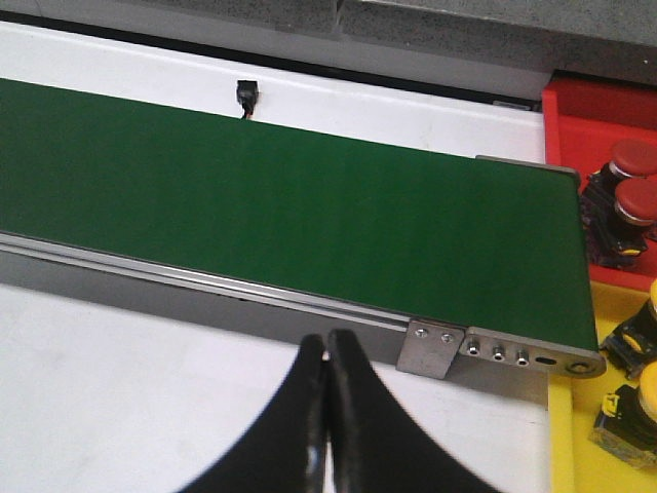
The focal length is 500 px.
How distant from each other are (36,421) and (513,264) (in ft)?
1.062

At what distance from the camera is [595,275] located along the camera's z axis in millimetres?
371

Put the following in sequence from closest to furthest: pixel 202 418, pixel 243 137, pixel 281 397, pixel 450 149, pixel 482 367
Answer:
pixel 281 397
pixel 202 418
pixel 482 367
pixel 243 137
pixel 450 149

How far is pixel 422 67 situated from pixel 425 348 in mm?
335

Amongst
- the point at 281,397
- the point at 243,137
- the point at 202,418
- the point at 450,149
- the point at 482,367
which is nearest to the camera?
the point at 281,397

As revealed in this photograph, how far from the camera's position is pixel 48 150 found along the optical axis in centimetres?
38.1

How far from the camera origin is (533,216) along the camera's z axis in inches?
13.97

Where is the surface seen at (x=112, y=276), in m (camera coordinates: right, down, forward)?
(-0.141, 0.028, 0.337)

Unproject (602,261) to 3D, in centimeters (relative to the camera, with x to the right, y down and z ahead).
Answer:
(21.0, 2.0, 38.8)

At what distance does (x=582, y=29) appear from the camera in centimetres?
46.3

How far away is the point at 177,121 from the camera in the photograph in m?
0.404

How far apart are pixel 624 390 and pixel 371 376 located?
0.929 ft

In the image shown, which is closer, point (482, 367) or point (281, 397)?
point (281, 397)

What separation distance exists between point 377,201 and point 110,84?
0.358m

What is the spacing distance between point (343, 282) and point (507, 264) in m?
0.108

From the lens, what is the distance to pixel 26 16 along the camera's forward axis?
2.037 feet

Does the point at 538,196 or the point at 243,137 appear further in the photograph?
the point at 243,137

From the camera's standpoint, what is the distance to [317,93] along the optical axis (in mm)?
548

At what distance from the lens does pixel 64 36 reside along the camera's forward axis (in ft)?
1.986

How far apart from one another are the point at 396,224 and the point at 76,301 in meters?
0.244

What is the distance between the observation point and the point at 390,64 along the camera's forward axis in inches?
21.50

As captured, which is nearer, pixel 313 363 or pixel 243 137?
pixel 313 363

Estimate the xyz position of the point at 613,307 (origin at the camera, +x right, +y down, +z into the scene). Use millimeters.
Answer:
(212, 54, 375)
